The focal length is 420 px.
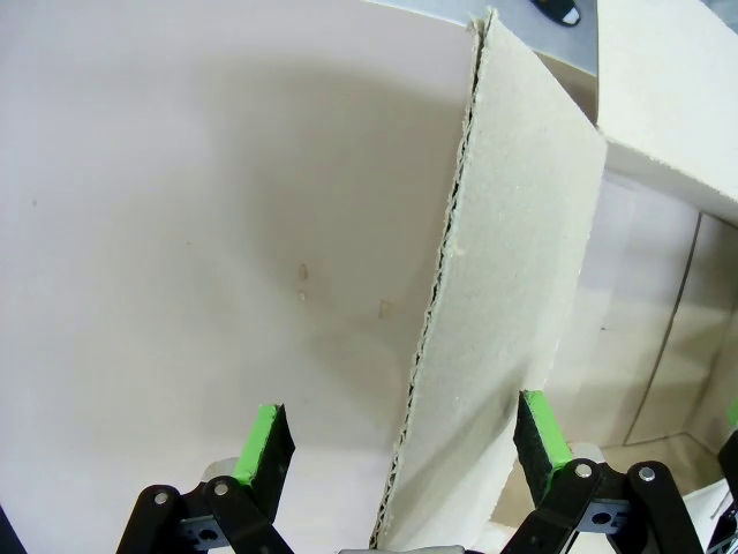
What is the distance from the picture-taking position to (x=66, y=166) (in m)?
0.208

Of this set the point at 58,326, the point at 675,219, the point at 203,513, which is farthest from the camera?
the point at 675,219

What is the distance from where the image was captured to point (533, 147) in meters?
0.104

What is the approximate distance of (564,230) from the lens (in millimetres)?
133

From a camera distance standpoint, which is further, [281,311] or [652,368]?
[652,368]

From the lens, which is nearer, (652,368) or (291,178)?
(291,178)

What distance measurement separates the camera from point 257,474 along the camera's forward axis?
3.93 inches

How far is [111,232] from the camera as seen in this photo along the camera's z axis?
22.6cm

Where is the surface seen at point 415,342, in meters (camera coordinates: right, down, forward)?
(0.032, 0.040, 0.279)

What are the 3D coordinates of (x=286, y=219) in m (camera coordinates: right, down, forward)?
(-0.049, -0.038, 0.243)

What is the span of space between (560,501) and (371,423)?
0.735 ft

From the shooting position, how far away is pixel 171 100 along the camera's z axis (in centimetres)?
21.1

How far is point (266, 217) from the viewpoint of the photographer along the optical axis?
9.48 inches

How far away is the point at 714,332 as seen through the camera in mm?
339

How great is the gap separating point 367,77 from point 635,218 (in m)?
0.229

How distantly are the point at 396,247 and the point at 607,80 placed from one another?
0.513 ft

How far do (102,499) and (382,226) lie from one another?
33.2 cm

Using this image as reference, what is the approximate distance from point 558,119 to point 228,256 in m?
0.197

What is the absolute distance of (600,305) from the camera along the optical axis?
11.56 inches

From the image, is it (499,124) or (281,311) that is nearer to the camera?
(499,124)

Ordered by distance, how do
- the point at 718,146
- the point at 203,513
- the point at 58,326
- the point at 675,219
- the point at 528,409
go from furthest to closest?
1. the point at 675,219
2. the point at 58,326
3. the point at 718,146
4. the point at 528,409
5. the point at 203,513

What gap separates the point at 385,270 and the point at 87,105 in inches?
8.63

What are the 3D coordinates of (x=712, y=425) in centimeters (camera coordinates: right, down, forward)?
(39.0, 16.1, 34.1)
